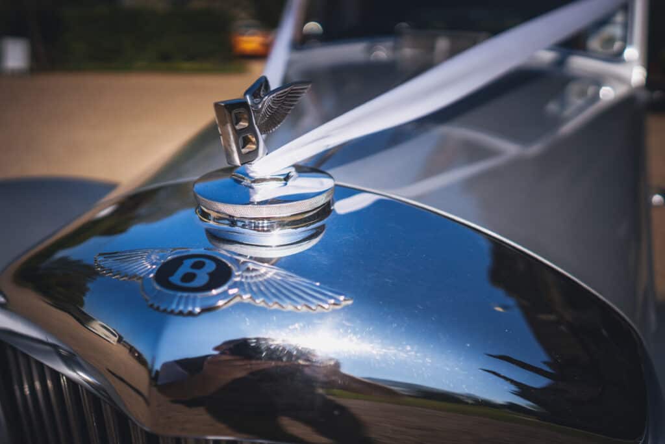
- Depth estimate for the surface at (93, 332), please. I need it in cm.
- 47.2 cm
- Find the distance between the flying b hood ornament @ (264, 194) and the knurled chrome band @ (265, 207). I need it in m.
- 0.016 m
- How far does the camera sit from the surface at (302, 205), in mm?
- 499 mm
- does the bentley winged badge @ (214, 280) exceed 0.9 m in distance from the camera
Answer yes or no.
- no
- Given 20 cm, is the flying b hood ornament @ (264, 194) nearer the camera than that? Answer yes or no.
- no
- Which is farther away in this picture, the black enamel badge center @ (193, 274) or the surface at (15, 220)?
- the surface at (15, 220)
